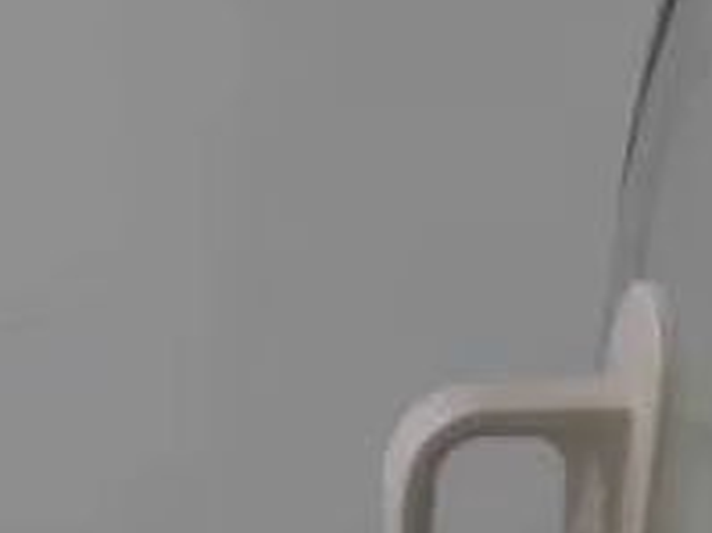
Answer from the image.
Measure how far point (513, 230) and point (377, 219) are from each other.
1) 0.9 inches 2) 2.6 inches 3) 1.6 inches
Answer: 2) 2.6 inches
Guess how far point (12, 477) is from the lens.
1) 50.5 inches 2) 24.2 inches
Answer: 2) 24.2 inches
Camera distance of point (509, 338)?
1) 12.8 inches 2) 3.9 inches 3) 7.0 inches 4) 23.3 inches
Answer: 4) 23.3 inches
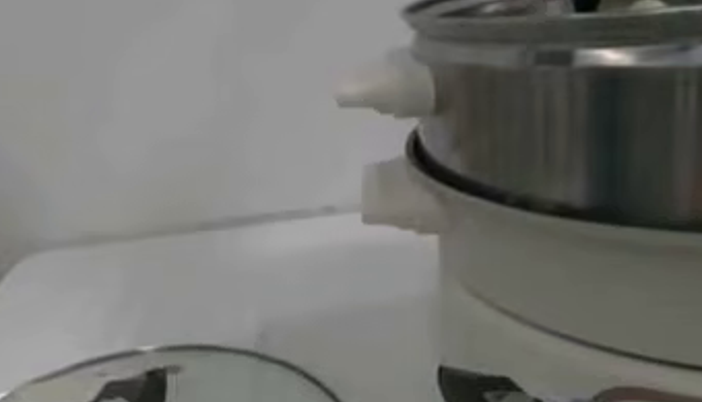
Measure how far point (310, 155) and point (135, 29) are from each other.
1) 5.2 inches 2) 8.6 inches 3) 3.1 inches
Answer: 2) 8.6 inches
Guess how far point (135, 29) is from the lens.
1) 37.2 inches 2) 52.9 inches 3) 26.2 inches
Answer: 3) 26.2 inches
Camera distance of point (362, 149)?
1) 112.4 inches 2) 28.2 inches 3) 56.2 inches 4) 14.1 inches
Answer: 2) 28.2 inches
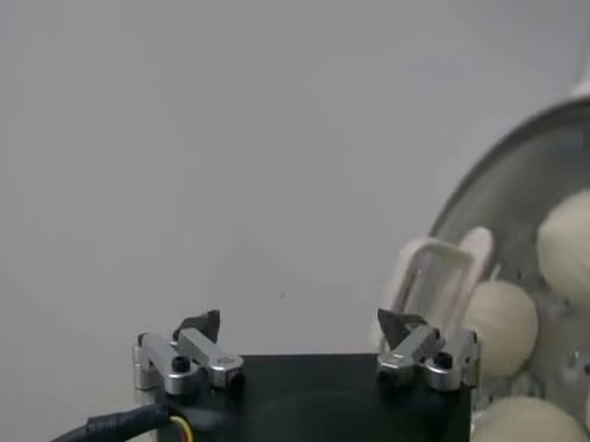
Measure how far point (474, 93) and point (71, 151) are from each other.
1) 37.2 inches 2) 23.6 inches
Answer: 2) 23.6 inches
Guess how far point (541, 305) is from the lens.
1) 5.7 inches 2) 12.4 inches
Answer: 2) 12.4 inches
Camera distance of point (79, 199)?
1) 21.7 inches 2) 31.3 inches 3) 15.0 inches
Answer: 1) 21.7 inches
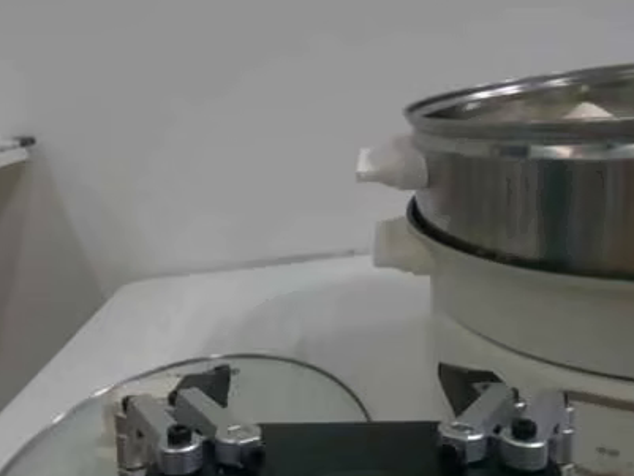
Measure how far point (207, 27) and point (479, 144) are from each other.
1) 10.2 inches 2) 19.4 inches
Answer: 2) 19.4 inches
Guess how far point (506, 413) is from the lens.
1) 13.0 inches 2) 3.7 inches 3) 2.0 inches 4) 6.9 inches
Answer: 4) 6.9 inches
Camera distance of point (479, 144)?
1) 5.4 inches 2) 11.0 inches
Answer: 2) 11.0 inches
